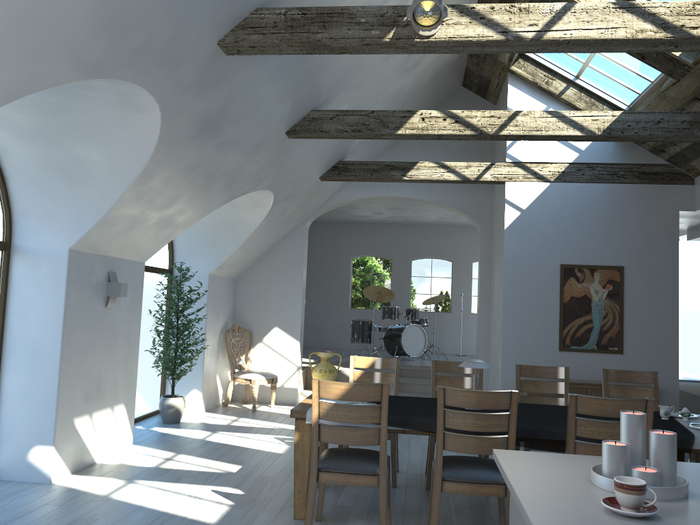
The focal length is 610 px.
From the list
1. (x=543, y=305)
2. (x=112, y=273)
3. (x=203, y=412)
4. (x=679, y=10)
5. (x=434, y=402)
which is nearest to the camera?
(x=679, y=10)

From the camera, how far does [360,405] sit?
3595 millimetres

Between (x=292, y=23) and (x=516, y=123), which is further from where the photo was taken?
(x=516, y=123)

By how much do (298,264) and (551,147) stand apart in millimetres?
3886

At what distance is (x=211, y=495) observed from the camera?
4.52 metres

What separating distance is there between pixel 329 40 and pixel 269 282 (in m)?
5.63

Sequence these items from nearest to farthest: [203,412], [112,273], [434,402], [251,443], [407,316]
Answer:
[434,402] → [112,273] → [251,443] → [203,412] → [407,316]

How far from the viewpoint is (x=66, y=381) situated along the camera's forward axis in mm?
4808

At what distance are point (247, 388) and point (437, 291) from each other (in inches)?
251

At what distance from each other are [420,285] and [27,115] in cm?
1064

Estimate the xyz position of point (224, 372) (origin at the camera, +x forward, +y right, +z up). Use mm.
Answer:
(8716, -1803, -1577)

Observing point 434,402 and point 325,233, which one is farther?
point 325,233

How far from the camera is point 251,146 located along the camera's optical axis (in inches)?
220

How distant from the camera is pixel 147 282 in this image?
7335mm

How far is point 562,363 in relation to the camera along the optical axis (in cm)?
726

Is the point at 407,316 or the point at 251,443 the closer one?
the point at 251,443

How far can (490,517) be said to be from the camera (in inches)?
170

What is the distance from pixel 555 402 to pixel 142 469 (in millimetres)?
3614

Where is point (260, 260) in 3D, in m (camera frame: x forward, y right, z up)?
(9.10, -1.35, 0.03)

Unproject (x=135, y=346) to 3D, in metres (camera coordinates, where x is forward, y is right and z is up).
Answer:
(5.94, -2.11, -0.83)

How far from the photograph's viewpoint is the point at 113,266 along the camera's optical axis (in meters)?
5.47

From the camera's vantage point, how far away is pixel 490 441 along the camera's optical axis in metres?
3.52

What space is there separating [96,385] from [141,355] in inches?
80.0
